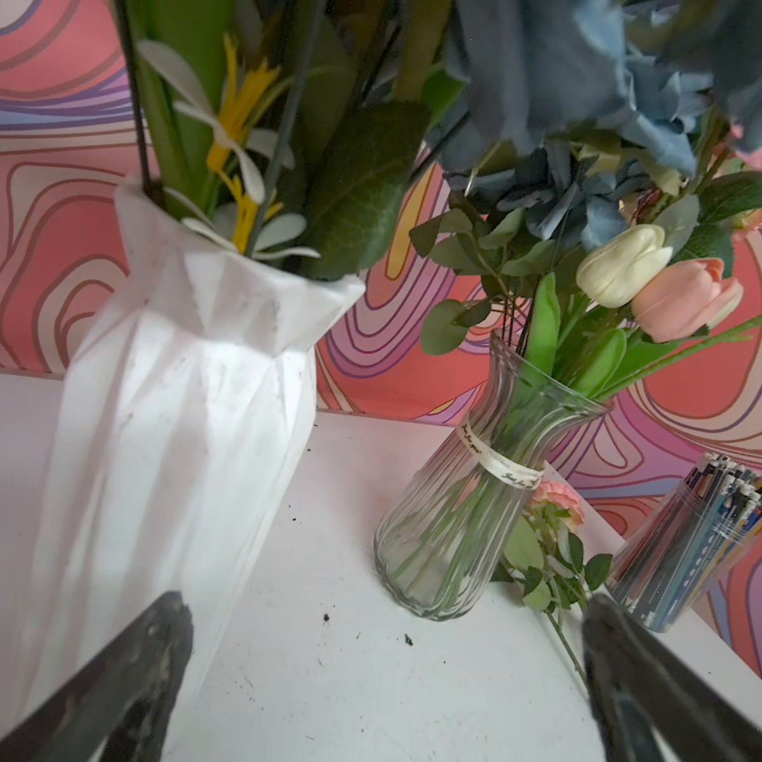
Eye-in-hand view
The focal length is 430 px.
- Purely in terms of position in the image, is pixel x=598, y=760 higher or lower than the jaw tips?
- Lower.
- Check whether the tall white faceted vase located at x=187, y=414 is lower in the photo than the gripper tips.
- No.
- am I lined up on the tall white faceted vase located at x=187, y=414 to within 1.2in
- No.
